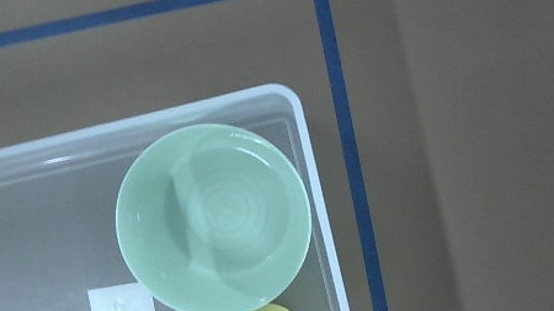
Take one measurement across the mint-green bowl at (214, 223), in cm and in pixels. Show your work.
Physical size ≈ 12.0 cm
Edge pixels: (116, 221), (310, 221)
Apparent size = 310 - 116 = 194 px
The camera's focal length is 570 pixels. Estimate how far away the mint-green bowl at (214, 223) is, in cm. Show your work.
Depth = focal length × physical size / apparent size = 570 × 12.0 / 194 = 35.3 cm
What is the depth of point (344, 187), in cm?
38.3
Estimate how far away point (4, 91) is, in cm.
39.4
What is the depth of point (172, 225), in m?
0.389
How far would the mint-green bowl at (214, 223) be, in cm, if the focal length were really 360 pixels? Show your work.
Depth = focal length × physical size / apparent size = 360 × 12.0 / 194 = 22.3 cm
